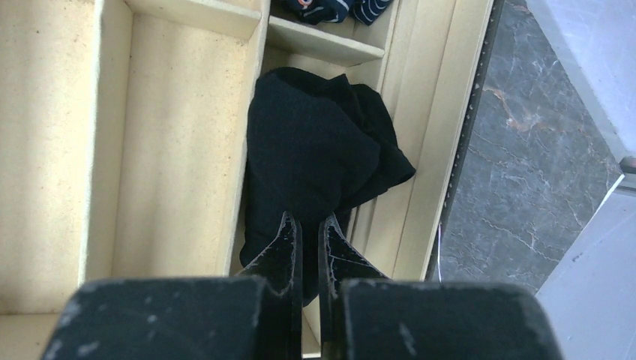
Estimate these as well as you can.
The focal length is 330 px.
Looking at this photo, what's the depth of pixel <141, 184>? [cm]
17.2 cm.
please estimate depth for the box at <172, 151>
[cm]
Roughly 17.2 cm from the viewpoint.
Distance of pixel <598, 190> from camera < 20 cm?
No
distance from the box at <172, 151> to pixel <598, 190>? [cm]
Close to 36.8 cm.
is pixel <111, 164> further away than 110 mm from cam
Yes
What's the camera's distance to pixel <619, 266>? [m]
0.303 m, roughly.
